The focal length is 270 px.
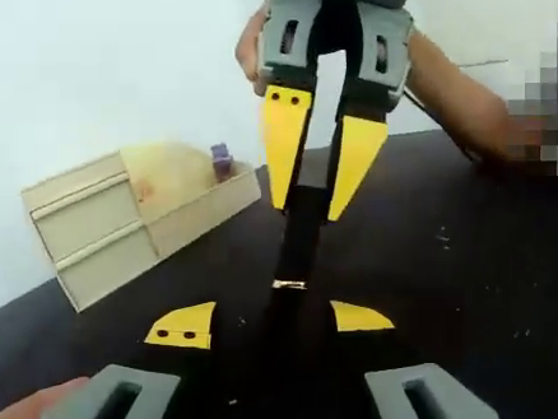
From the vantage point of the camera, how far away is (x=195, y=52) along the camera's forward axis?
0.58m

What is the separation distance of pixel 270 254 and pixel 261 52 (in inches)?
7.75

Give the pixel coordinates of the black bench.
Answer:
(491, 287)

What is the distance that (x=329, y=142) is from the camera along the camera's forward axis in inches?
30.94

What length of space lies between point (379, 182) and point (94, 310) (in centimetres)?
40.1

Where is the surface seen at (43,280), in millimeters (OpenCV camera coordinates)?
(-413, 141, 331)

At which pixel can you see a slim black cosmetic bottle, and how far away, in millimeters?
(300, 243), 111 millimeters

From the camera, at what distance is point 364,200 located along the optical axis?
329 mm

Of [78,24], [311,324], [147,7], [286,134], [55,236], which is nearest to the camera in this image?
[286,134]

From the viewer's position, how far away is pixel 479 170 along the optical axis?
0.951 ft

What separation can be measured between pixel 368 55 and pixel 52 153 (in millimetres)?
502

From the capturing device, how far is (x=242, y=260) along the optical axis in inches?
10.79

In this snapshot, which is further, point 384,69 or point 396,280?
point 396,280

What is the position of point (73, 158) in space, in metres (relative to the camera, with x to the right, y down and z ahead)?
(-0.372, -0.084, 0.378)

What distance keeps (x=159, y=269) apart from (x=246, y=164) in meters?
0.24

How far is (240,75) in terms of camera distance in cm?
70.7

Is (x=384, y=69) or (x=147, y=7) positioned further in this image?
(x=147, y=7)

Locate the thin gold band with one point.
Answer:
(288, 284)

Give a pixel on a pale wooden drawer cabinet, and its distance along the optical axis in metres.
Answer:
[96, 224], 0.256 metres

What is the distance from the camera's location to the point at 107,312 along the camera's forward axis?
0.22m

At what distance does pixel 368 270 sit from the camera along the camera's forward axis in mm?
198
